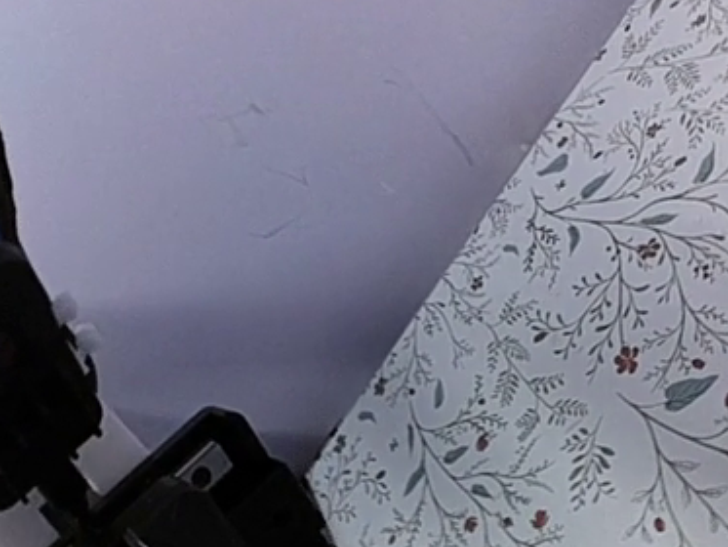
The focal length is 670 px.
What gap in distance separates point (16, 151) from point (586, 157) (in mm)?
463

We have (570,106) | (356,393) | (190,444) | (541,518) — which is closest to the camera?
(190,444)

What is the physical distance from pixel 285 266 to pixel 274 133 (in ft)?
0.401

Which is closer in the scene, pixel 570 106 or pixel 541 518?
pixel 541 518

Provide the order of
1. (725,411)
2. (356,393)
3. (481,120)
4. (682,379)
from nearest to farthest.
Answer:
(725,411)
(682,379)
(481,120)
(356,393)

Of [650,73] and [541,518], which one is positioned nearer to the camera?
[541,518]

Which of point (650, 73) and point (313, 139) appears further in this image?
point (313, 139)

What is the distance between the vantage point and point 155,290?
583 millimetres

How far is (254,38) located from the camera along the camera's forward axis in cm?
53.9

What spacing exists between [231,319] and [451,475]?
274 mm

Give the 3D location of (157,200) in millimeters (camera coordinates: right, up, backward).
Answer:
(-179, 65, -558)

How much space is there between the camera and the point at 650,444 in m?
0.314

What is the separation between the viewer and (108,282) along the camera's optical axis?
1.860 ft

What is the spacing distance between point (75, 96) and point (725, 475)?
533mm

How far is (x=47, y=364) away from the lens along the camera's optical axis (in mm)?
122

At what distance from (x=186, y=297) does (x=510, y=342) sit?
0.300m

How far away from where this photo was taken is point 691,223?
0.366m

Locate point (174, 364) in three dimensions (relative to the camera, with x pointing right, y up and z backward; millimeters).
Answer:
(-180, -83, -609)

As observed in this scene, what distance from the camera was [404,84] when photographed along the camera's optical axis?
0.590 m

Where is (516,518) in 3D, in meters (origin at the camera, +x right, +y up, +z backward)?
(0.088, -0.143, -0.364)

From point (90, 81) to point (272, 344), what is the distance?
29.4 centimetres

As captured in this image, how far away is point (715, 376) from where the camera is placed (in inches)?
11.89

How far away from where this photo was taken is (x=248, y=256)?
59.9cm
